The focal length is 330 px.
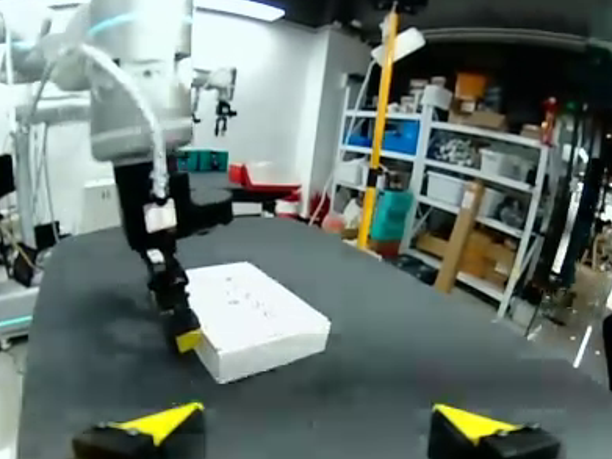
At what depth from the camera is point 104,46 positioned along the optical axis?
196 mm

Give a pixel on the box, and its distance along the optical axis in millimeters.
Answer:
[260,317], 355 millimeters

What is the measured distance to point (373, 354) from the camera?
0.38 m

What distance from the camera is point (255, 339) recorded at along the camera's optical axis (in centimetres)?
31.3

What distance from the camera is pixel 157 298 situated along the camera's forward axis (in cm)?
27.0

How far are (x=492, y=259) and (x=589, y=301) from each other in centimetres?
201.2

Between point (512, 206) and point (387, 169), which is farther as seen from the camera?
point (387, 169)

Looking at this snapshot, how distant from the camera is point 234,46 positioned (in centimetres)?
304.5

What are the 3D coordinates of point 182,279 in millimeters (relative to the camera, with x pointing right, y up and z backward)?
(-108, -41, -270)

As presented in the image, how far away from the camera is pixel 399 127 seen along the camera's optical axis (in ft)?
10.52

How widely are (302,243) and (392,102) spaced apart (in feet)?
10.18

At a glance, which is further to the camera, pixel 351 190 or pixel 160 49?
pixel 351 190

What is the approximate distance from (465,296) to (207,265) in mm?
2436

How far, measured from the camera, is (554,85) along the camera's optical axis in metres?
1.90

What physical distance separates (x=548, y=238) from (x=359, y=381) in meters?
2.78

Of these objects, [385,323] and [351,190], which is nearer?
[385,323]

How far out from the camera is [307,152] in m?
3.78

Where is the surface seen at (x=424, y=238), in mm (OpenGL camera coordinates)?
(1134, -67, -2998)
